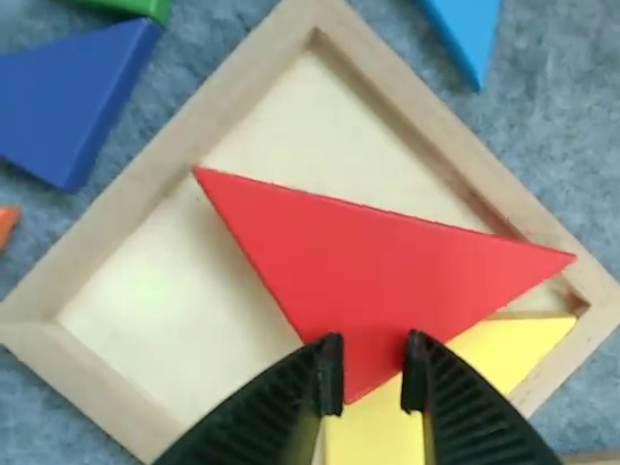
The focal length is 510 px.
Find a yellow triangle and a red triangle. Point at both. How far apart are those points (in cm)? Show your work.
Yellow triangle: pixel (373, 445), depth ≈ 13.5 cm
Red triangle: pixel (360, 272), depth ≈ 12.1 cm
Difference in the image plane ≈ 4.6 cm
Depth difference = 13.5 − 12.1 = 1.4 cm
Total distance = √(difference in the image plane² + depth difference²) = √(4.6² + 1.4²) = 4.8 cm
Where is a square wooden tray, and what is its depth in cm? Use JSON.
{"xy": [144, 317], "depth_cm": 13.6}
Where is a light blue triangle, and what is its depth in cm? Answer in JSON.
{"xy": [461, 8], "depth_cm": 12.9}
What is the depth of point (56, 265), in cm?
12.8
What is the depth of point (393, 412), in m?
0.134
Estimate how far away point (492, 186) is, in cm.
13.2
